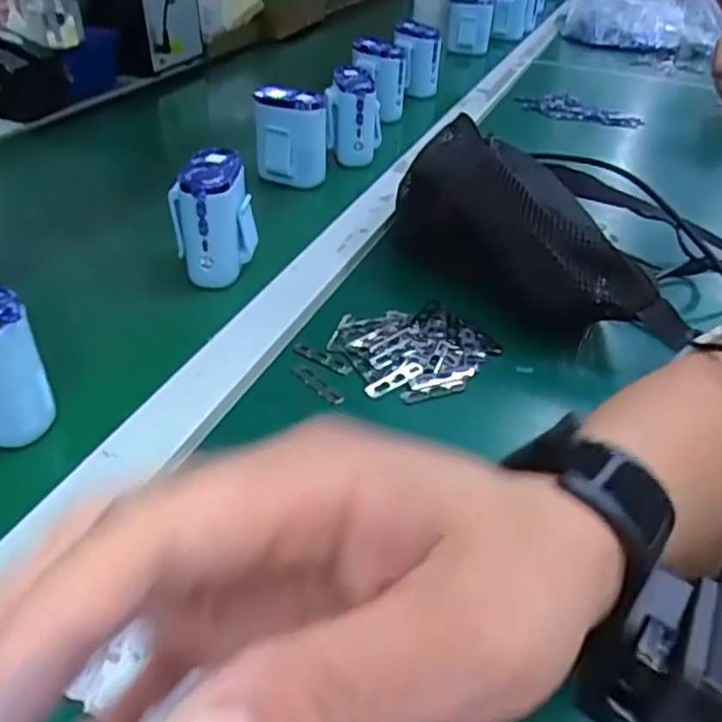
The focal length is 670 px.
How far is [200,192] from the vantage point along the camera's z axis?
45.6cm

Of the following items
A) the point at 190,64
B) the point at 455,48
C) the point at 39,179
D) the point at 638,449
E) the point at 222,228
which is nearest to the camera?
the point at 638,449

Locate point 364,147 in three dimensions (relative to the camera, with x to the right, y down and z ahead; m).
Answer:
(0.003, -0.222, 0.692)

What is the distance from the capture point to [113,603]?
109 mm

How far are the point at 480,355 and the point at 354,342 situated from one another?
0.275 feet

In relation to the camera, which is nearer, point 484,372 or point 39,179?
point 484,372

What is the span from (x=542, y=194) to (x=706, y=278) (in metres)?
0.147

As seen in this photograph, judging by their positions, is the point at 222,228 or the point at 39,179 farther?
the point at 39,179

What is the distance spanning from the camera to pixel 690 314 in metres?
0.506

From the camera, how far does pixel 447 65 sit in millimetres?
1131

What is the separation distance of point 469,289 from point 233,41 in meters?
0.780

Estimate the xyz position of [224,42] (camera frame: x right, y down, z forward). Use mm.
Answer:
(-217, -508, 1062)

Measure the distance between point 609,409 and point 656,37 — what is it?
1.083 m

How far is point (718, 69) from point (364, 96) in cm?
46.4

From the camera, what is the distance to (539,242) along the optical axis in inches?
17.16

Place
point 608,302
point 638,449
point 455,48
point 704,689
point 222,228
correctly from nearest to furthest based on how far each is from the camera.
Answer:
point 704,689, point 638,449, point 608,302, point 222,228, point 455,48

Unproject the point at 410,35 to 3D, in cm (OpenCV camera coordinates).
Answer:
(6.6, -43.4, 88.8)

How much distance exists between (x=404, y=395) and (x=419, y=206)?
0.164 meters

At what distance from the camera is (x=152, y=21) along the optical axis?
86.1cm

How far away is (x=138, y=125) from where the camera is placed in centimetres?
90.7

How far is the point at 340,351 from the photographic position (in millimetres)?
437

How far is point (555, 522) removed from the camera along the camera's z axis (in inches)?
6.14

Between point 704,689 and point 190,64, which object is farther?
point 190,64
